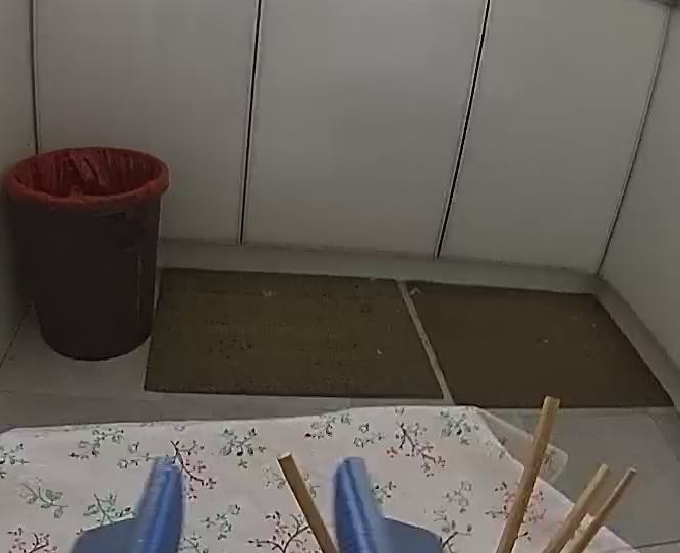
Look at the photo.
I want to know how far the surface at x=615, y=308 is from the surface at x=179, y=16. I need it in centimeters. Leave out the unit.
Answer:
109.5
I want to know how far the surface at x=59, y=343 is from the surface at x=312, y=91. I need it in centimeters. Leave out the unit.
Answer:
62.4
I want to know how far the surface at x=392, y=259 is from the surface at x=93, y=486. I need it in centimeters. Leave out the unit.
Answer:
93.8
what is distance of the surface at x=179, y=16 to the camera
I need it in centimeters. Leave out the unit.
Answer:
98.7
